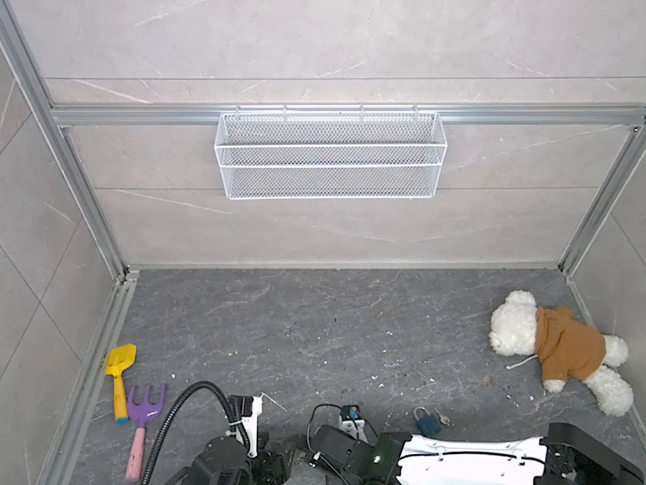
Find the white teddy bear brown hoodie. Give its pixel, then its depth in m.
(565, 347), 0.978 m
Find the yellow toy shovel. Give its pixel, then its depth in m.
(121, 358), 1.033 m
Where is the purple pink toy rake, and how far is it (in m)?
(148, 411), 0.957 m
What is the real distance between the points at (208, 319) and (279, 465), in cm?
50.2
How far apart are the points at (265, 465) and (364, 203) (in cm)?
66.2
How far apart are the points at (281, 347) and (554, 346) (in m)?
0.58
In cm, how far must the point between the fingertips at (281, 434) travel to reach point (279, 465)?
9.2
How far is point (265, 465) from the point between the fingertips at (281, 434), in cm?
10.6
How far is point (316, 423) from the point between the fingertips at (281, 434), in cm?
15.6
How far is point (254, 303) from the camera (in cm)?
116.1
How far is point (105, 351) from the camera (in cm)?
109.4
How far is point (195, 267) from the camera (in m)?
1.25
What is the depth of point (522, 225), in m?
1.18
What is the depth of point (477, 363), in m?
1.05
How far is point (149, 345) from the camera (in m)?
1.08
